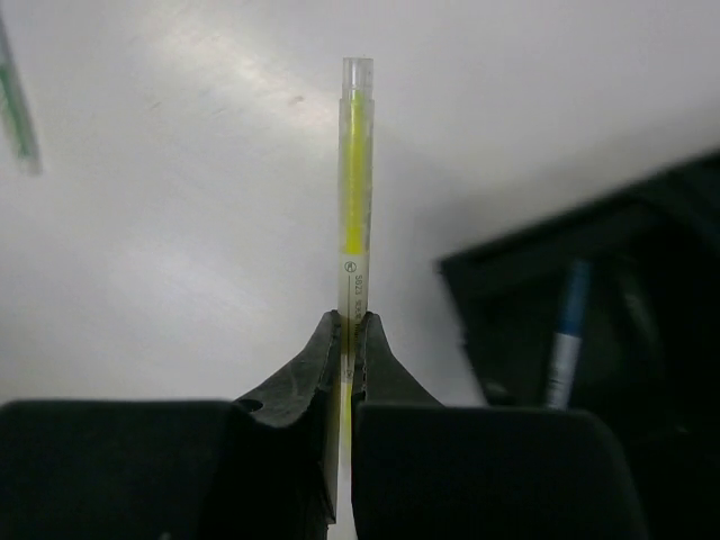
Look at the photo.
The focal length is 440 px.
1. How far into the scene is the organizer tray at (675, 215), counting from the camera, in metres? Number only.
0.199
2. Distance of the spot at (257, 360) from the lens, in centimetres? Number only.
26.5
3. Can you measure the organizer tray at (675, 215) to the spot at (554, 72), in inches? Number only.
3.7
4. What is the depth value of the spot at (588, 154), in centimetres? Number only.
23.8
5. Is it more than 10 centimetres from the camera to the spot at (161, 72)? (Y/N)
Y
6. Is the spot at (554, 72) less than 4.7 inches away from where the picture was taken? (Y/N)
N
